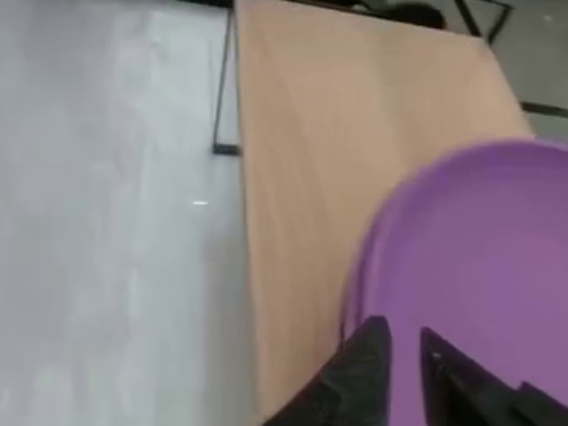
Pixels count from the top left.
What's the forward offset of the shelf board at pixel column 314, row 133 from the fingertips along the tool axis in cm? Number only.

18.7

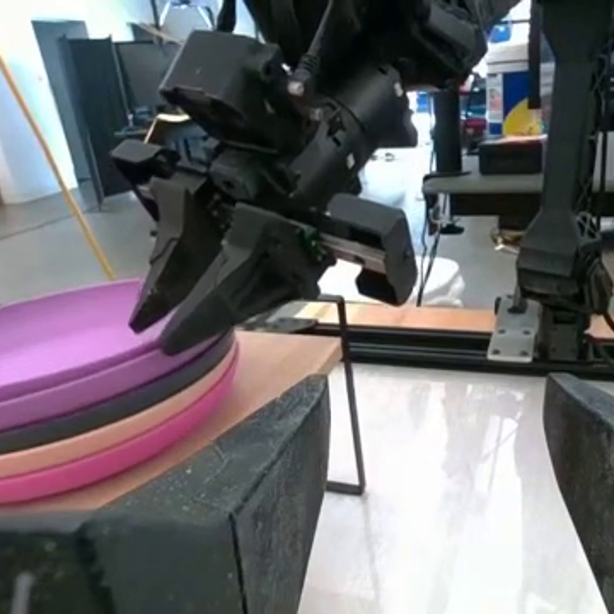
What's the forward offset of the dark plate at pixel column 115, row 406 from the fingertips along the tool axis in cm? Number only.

13.1

